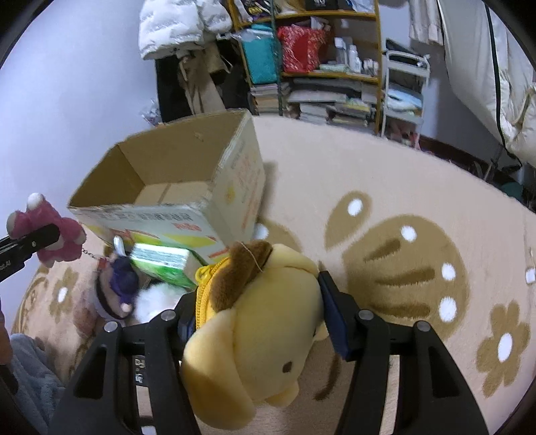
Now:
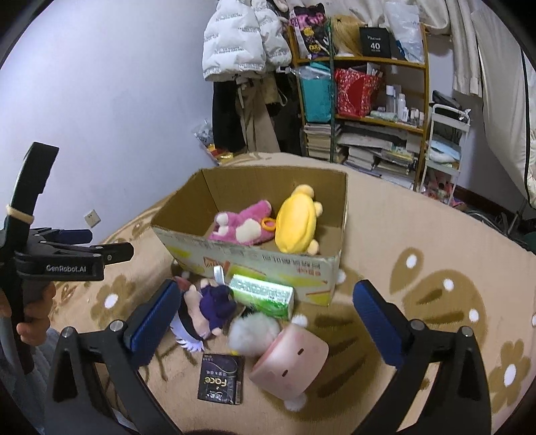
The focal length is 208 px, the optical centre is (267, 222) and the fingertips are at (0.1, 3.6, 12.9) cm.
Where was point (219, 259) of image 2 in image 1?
[120, 229]
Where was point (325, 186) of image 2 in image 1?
[219, 130]
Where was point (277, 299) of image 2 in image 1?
[172, 265]
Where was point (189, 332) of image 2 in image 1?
[108, 312]
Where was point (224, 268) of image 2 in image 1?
[129, 238]
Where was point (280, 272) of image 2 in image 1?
[164, 232]
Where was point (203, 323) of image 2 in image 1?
[116, 300]
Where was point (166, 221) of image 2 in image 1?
[82, 201]
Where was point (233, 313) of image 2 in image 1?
[138, 286]
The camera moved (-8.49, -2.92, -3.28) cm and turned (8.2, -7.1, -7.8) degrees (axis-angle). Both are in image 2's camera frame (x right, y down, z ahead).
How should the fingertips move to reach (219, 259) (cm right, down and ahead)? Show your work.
Match in image 1: (120, 229)
Lens distortion: too large to triangulate
Depth ≈ 24.1 cm
Right of the camera ≈ -5.7 cm
Down from the camera ≈ 4.5 cm
Offset = (right, down, depth) - fingertips = (-5.7, 4.5, 24.1) - (0.1, 3.6, 12.9) = (-5.8, 0.9, 11.2) cm
Between the fingers? no
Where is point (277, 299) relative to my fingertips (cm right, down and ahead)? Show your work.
Match in image 1: (172, 265)
Lens distortion: too large to triangulate
Depth ≈ 21.3 cm
Right of the camera ≈ 1.1 cm
Down from the camera ≈ 8.4 cm
Offset = (right, down, depth) - fingertips = (1.1, 8.4, 21.3) - (0.1, 3.6, 12.9) = (1.0, 4.8, 8.4) cm
Between the fingers? no
